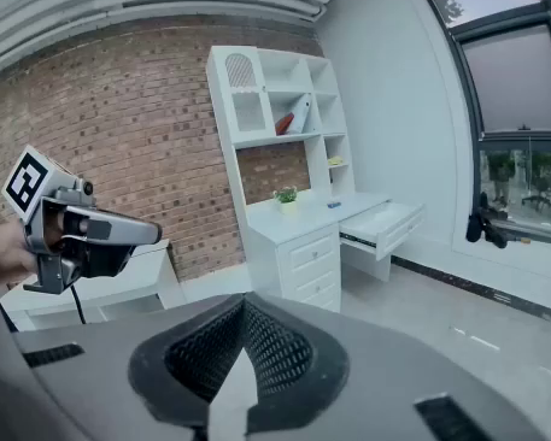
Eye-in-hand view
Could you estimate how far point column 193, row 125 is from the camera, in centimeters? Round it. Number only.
113
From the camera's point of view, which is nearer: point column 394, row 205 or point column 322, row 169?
point column 394, row 205
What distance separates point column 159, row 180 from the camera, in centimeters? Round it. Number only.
109
